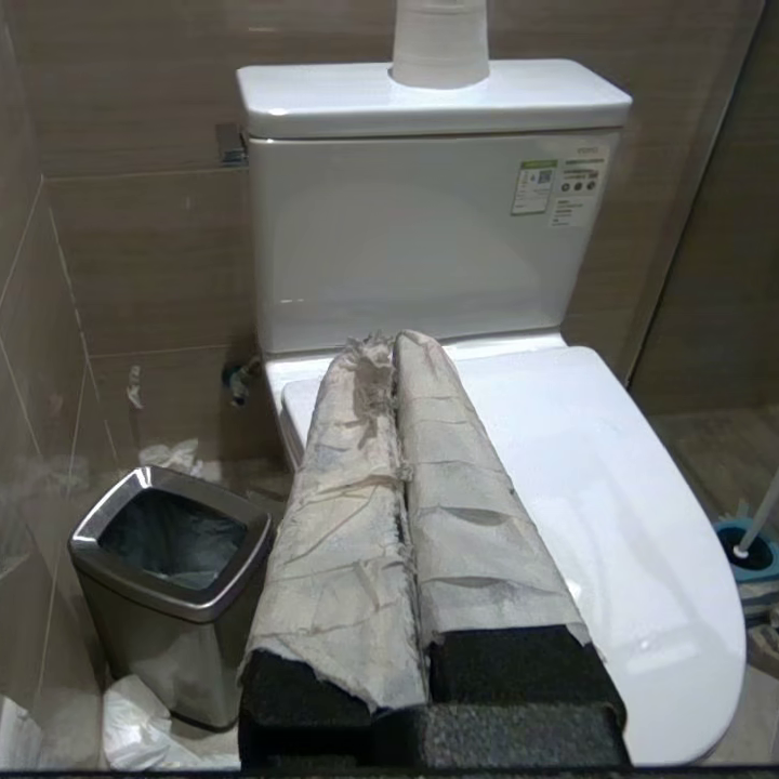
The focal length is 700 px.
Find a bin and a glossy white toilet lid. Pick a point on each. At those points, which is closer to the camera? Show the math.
Bin: at (171, 539), depth ≈ 97.5 cm
Glossy white toilet lid: at (608, 499), depth ≈ 69.1 cm
Comparison: 69.1 < 97.5
Closer: glossy white toilet lid
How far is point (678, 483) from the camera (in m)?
0.709
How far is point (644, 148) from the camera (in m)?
1.074
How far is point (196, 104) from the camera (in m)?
0.950
